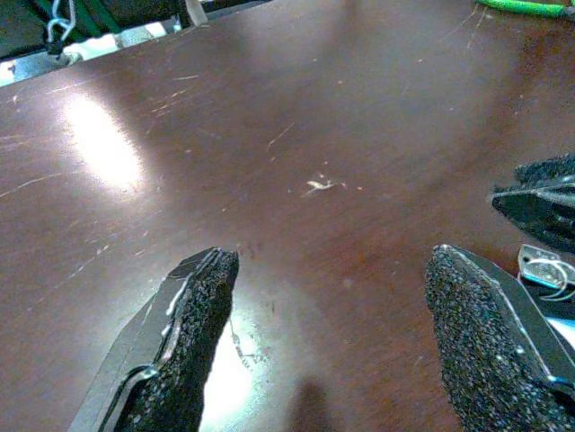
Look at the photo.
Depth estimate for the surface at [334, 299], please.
0.188m.
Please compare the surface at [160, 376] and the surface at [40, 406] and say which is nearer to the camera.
The surface at [160, 376].
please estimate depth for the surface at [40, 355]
0.180m.
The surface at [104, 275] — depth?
0.207m.
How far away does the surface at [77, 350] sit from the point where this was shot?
0.180m.
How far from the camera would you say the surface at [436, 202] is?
0.220m.
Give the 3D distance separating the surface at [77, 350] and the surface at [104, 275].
0.042m.
